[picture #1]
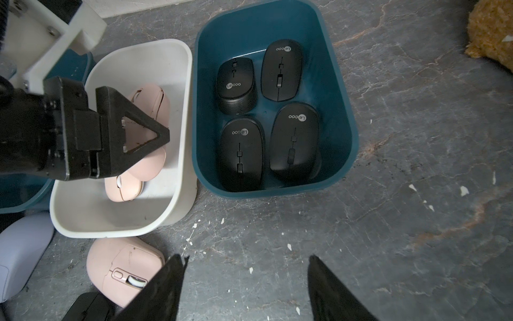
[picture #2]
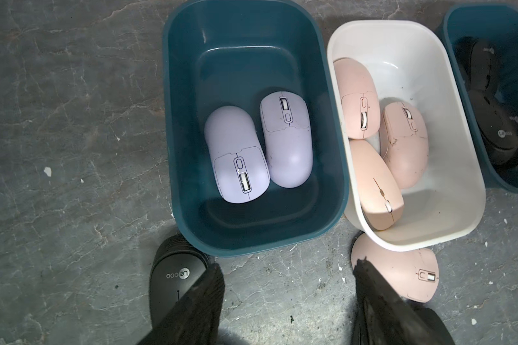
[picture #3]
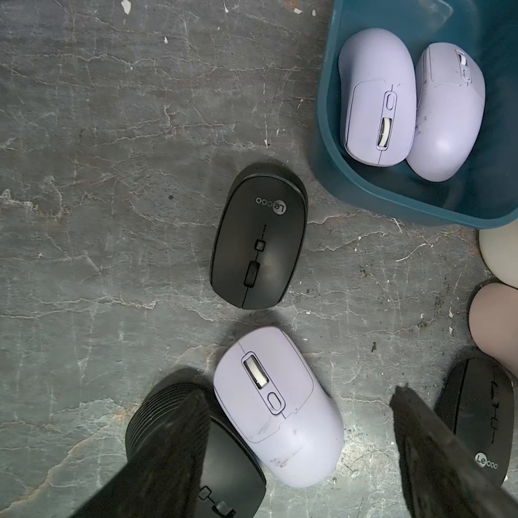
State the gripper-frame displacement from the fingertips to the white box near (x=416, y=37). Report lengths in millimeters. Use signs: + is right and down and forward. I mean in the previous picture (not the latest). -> +165, -89, +253
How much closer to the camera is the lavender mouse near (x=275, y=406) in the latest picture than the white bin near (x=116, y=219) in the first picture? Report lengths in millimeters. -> 65
